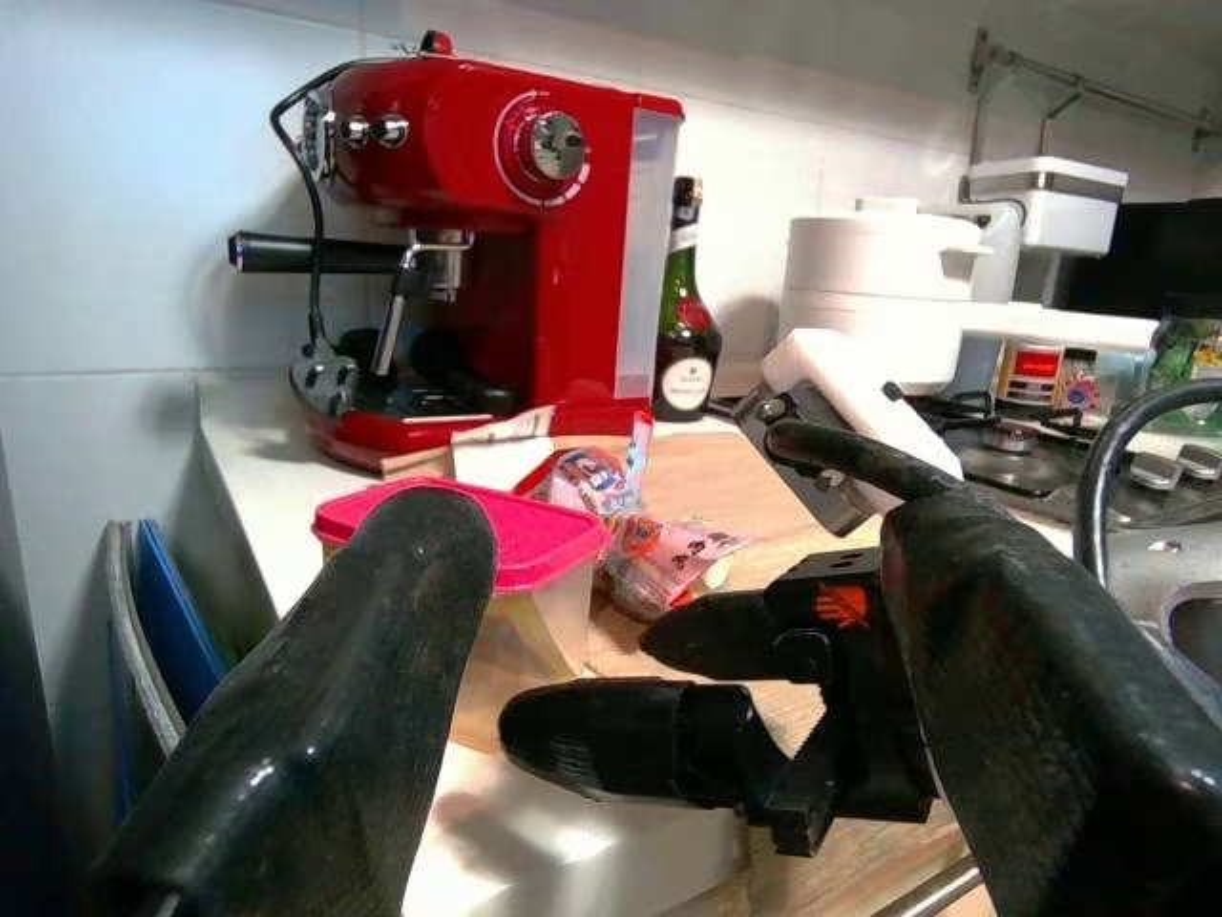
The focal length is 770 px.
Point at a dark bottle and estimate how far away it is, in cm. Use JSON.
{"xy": [690, 339], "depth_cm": 76.3}
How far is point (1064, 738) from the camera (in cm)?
6.2
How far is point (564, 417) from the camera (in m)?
0.584
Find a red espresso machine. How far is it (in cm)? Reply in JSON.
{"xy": [524, 182], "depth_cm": 52.0}
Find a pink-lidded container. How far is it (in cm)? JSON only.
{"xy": [548, 545], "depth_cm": 24.9}
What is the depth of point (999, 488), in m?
0.586
